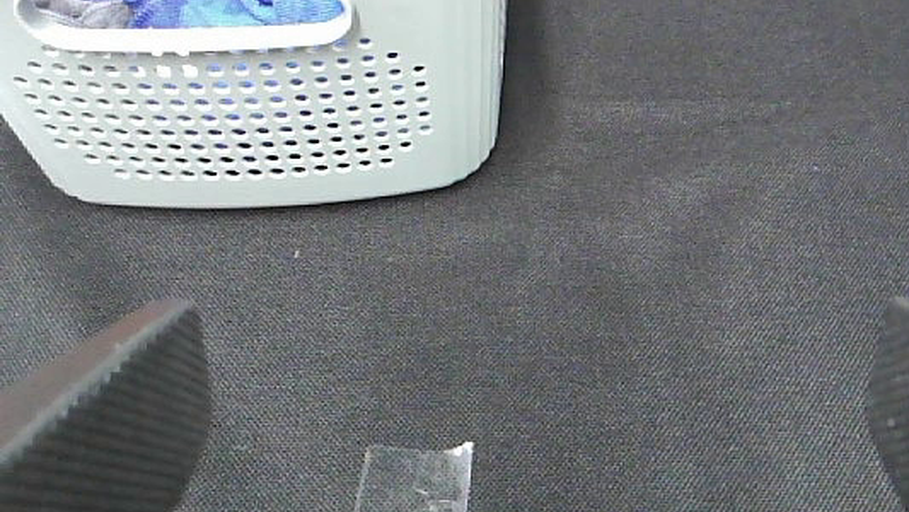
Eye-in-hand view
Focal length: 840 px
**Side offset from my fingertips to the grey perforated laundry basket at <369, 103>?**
0.074 metres to the left to line up with the grey perforated laundry basket at <369, 103>.

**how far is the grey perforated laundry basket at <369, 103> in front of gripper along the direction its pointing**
About 0.256 metres.

